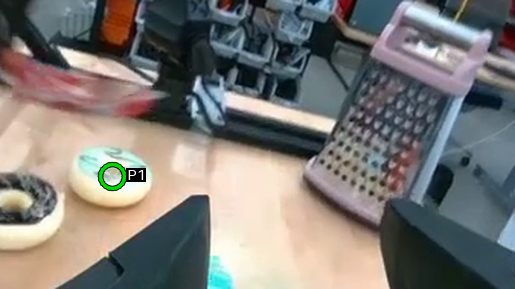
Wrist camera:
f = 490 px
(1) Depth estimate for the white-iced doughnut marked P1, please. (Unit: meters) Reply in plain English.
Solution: About 0.492 m from the camera.
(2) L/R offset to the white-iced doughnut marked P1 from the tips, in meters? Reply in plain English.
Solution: About 0.144 m to the left.
